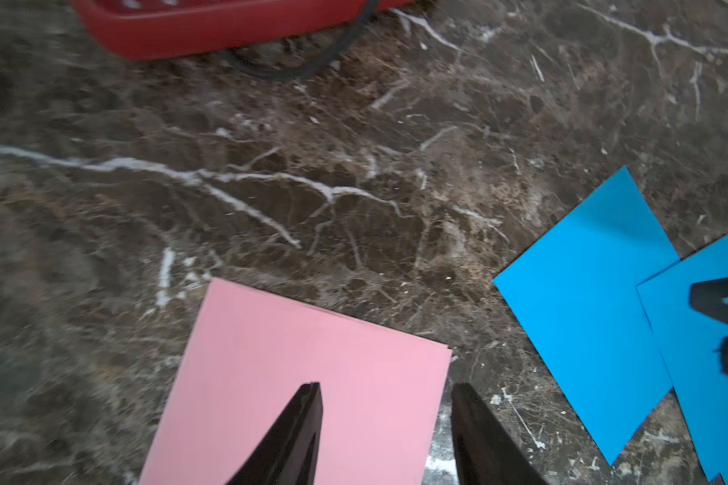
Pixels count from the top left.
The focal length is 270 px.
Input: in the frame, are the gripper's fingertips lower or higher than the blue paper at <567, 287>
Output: Lower.
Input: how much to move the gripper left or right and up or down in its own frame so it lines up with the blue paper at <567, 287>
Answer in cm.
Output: 17.1 cm right, 6.1 cm down.
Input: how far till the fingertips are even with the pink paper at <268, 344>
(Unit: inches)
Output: 3.4 in.
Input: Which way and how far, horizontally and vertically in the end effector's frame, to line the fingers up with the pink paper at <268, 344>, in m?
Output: 0.087 m left, 0.067 m down.
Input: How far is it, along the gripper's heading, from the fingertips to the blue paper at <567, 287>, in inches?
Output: 5.8 in.
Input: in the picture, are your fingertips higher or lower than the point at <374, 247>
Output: Lower.
